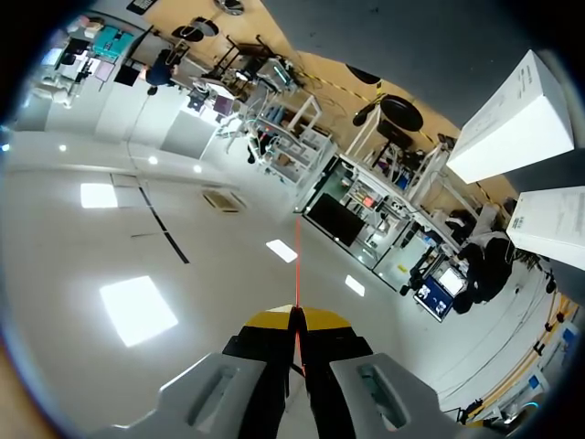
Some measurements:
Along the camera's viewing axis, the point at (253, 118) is 90.8 in out.
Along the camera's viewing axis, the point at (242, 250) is 119.7 in out.
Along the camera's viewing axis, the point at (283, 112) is 172.4 in out.
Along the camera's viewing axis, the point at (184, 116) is 160.6 in out.
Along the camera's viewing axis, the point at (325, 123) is 135.6 in out.
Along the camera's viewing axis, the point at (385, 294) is 214.0 in out.
